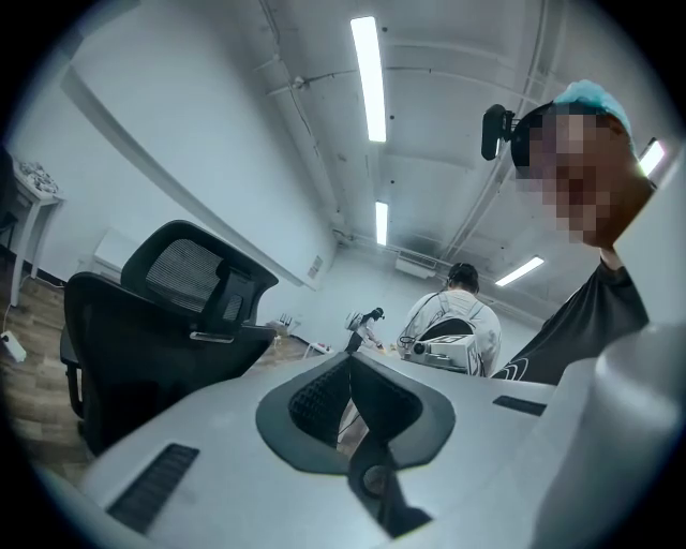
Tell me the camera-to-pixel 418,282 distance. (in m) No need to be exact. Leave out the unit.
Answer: 3.8
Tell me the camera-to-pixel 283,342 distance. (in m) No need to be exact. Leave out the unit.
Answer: 3.1
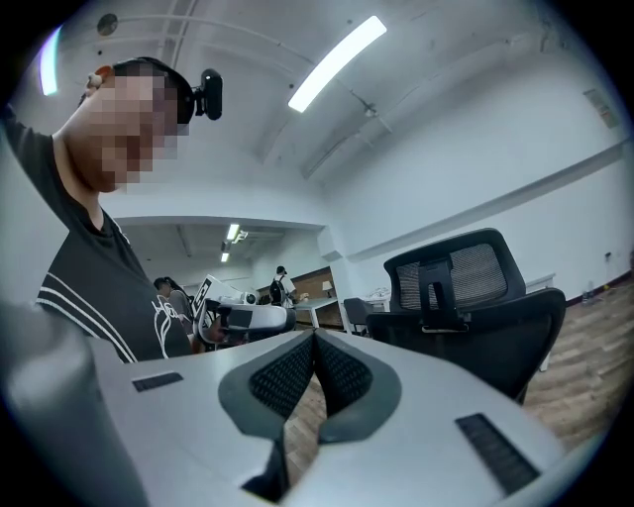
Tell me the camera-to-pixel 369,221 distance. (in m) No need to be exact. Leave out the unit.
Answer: 2.2
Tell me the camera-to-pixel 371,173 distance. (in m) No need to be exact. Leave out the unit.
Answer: 2.0
